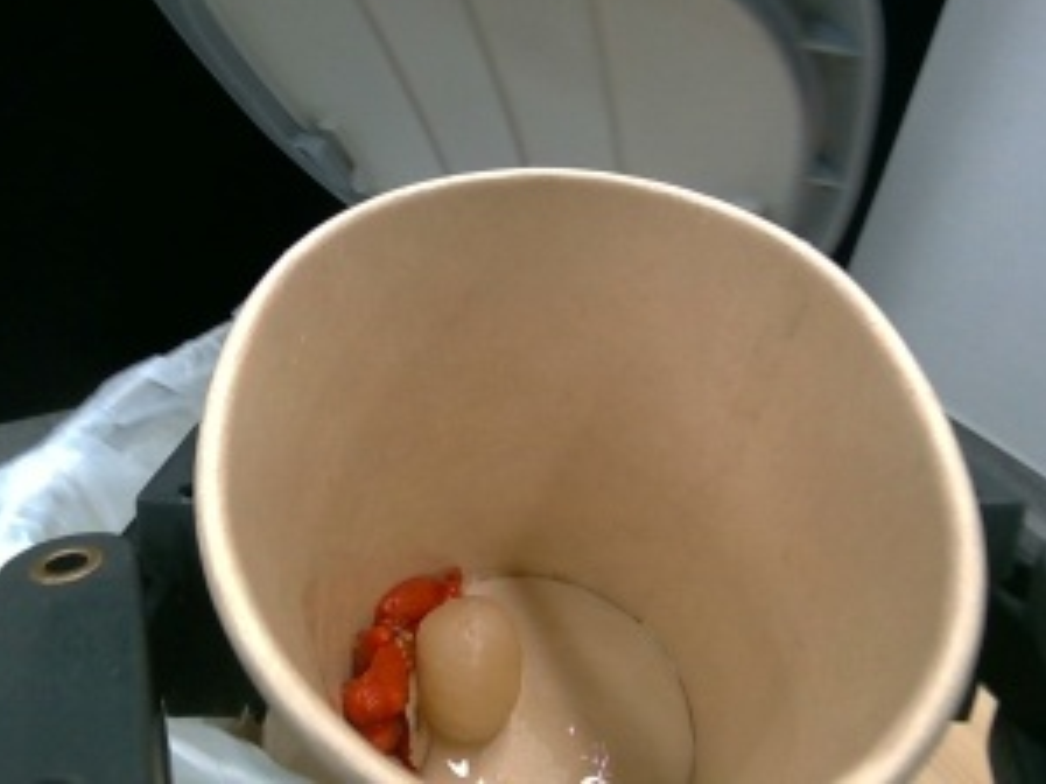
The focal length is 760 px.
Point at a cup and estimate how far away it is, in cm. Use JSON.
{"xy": [561, 383], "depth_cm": 13.3}
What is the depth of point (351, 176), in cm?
28.8
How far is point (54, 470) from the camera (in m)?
0.21
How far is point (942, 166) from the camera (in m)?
1.41
